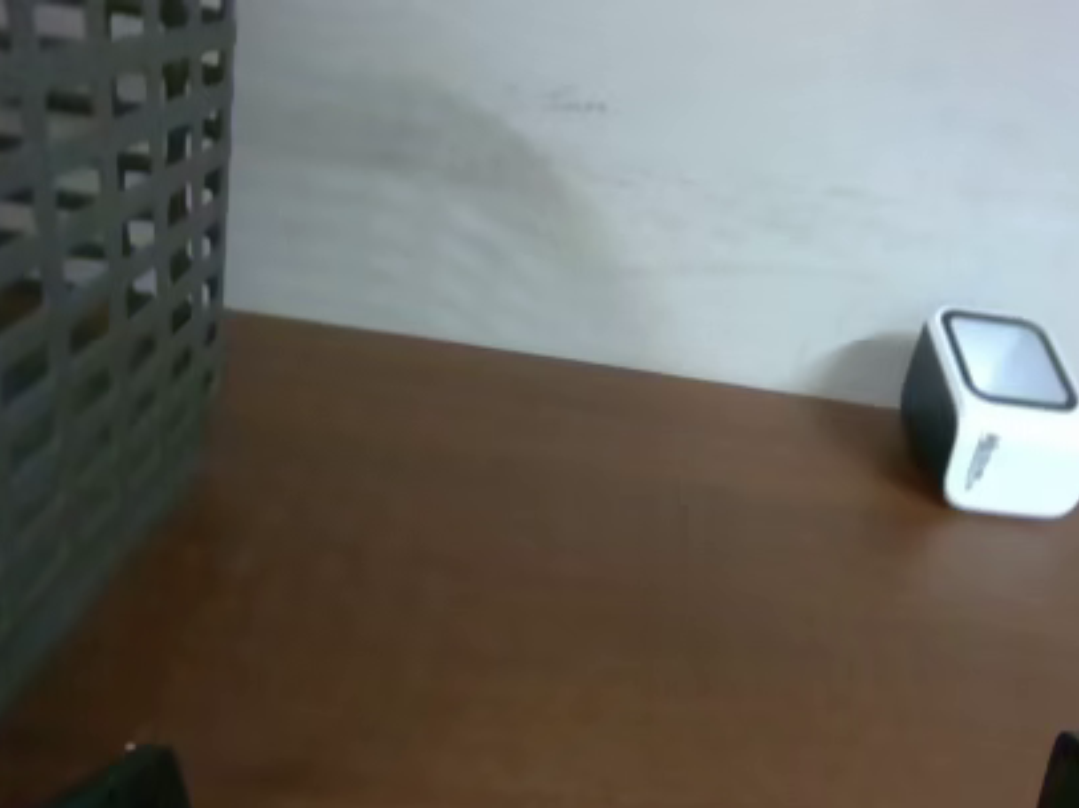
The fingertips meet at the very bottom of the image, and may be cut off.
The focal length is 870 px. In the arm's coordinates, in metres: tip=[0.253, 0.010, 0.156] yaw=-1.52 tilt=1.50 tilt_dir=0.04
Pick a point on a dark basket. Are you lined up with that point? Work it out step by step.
Dark basket: pixel (1, 128)
Where the gripper would land, going straight down: below the picture
Offset right in the picture ~ -0.161 m
Offset up in the picture ~ 0.165 m
Picture right, in the arm's axes = (cos(yaw), sin(yaw)) = (cos(-1.52), sin(-1.52)) = (0.051, -0.999)
Picture up, in the arm's axes = (-sin(yaw), cos(yaw)) = (0.999, 0.051)
Move = offset right * picture right + offset up * picture up = -0.161 * (0.051, -0.999) + 0.165 * (0.999, 0.051) = (0.157, 0.169) m
Goal = tip + move = (0.253, 0.010) + (0.157, 0.169) = (0.410, 0.179) m
Distance to move = sqrt(0.157**2 + 0.169**2) = 0.231 m
Lined up (within 0.02 m)? 0.231 >= 0.02, so no
